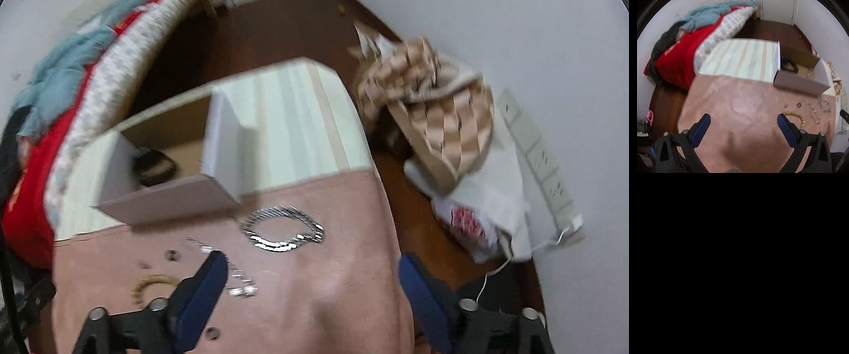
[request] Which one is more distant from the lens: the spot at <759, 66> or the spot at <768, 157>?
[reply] spot at <759, 66>
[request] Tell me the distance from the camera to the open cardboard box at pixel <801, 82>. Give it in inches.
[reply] 6.6
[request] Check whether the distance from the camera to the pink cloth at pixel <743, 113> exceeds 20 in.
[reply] no
